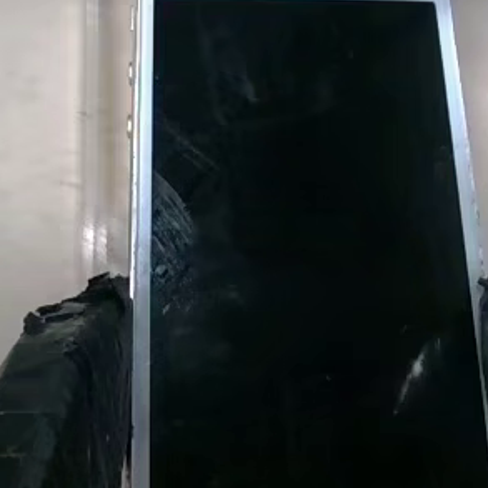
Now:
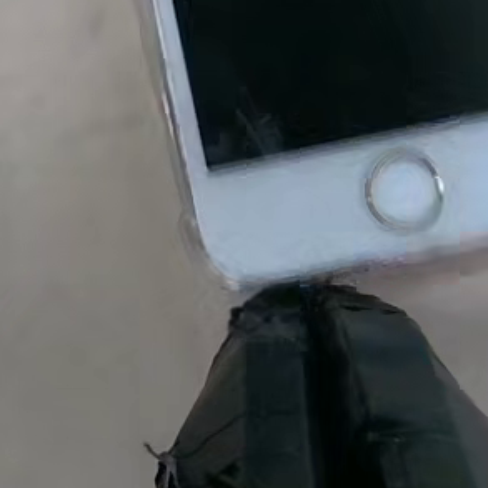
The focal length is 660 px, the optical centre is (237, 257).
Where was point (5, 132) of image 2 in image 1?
out of view
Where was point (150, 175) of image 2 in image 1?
hidden
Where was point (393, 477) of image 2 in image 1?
on the gripper
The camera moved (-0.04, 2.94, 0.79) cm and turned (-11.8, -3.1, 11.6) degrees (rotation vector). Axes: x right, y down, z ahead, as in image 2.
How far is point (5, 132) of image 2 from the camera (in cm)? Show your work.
In image 1: out of view, so can't triangulate
Depth by eye ~ 10.4 cm
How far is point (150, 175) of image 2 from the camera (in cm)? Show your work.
In image 1: hidden, so can't triangulate
Depth by eye ~ 10.2 cm
